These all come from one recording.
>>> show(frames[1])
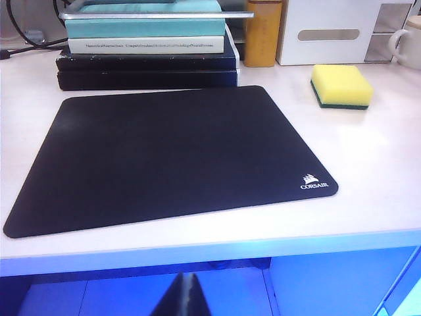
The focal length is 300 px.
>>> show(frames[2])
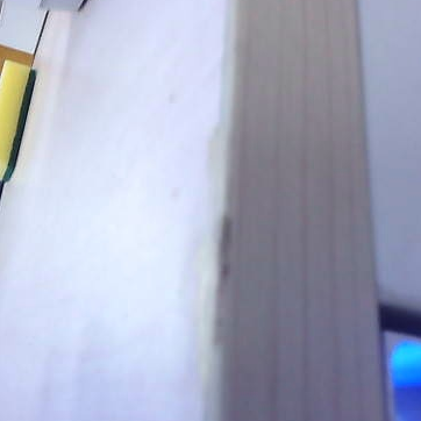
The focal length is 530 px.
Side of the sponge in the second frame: left.
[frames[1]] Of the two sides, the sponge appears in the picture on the right.
